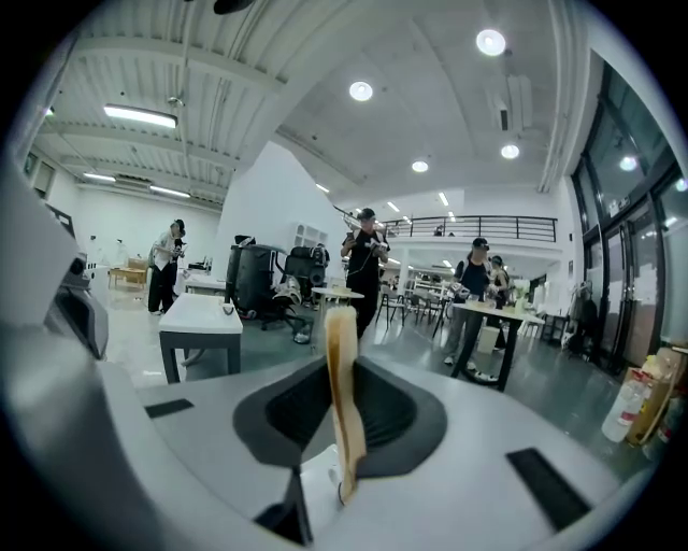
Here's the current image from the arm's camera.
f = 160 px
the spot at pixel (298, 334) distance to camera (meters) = 1.8
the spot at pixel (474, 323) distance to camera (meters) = 1.1
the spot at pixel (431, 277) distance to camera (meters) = 5.6
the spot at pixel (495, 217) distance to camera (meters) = 4.1
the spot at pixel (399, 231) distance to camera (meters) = 7.1
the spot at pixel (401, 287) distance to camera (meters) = 5.8
